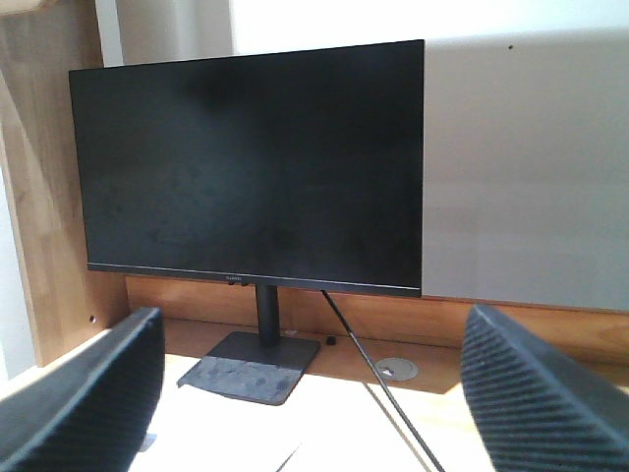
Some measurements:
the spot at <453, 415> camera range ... 637 mm.
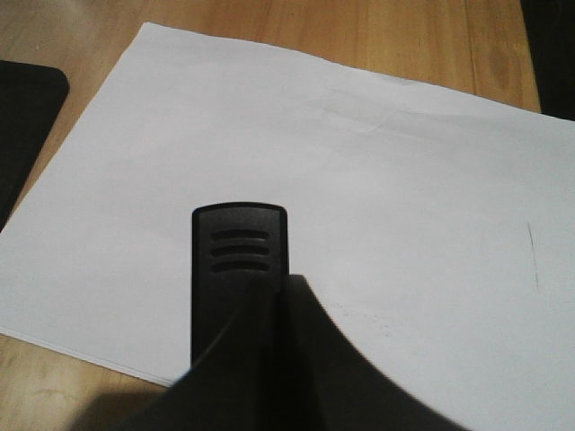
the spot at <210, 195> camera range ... 253 mm.
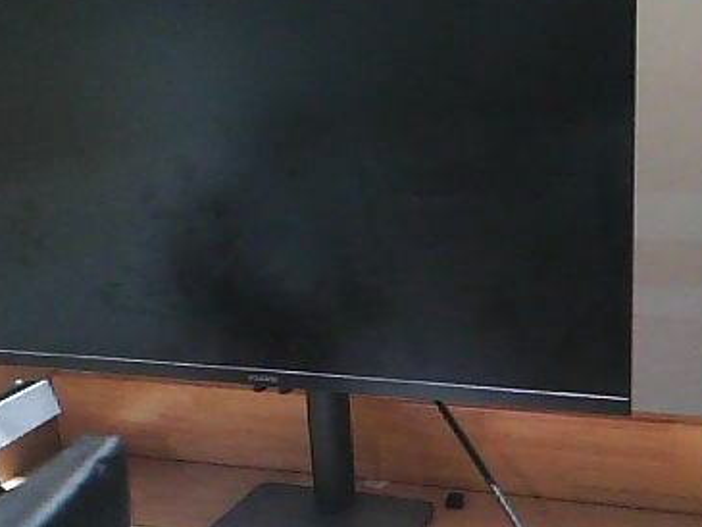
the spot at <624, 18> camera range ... 574 mm.
